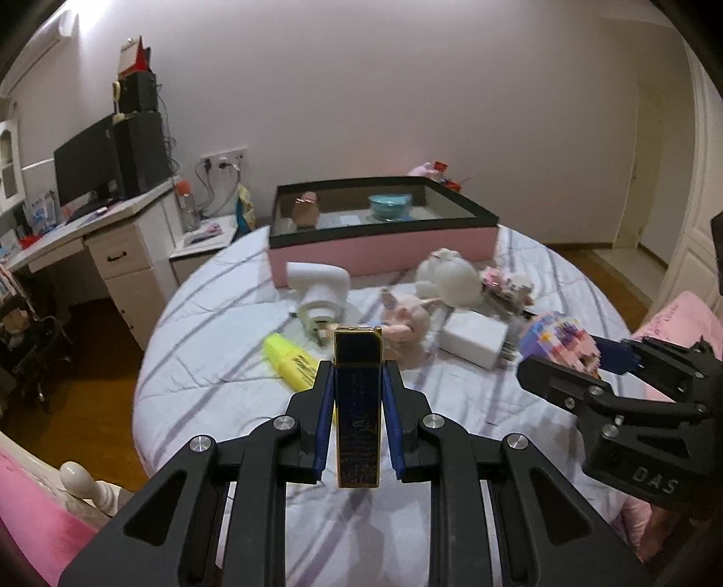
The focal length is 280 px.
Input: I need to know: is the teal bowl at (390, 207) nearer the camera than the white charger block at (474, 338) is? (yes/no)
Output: no
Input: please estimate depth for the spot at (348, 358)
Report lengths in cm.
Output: Looks like 10.7 centimetres.
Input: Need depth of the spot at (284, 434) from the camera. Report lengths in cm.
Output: The depth is 7.2 centimetres.
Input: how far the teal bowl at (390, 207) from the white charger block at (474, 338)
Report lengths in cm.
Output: ~27.7 centimetres
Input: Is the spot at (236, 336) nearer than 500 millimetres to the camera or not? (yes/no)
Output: yes
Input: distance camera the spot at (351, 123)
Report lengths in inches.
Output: Looks like 47.2 inches.
